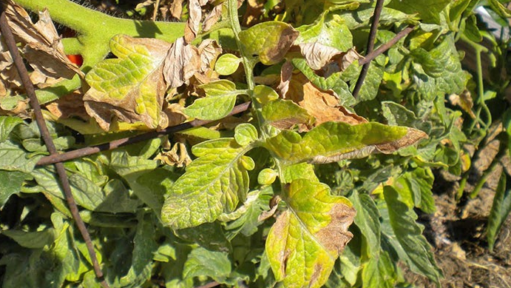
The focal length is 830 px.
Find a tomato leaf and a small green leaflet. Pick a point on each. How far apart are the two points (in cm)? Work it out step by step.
Tomato leaf: pixel (309, 235), depth ~ 41.0 cm
Small green leaflet: pixel (340, 141), depth ~ 40.1 cm
Gap in the image plane ~ 4.9 cm
Depth gap = 41.0 - 40.1 = 0.9 cm
Distance = sqrt(gap in the image plane**2 + depth gap**2) = sqrt(4.9**2 + 0.9**2) = 5.0 cm
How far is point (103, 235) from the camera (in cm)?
56.6
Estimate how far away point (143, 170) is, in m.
0.500
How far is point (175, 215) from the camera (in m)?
0.418
